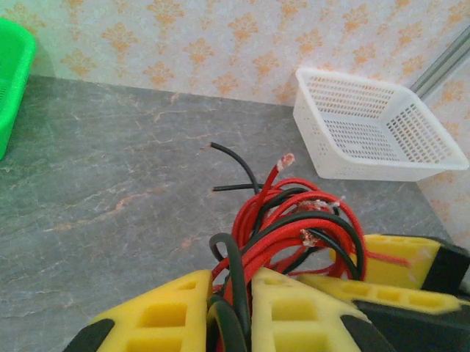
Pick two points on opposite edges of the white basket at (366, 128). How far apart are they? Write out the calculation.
True size: about 33.8 cm
Edges: (296, 121), (445, 130)
Apparent size = sqrt((445 - 296)^2 + (130 - 121)^2) = 149 px
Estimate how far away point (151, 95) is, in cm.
58.4
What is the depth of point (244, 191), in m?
0.509
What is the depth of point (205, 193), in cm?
48.4
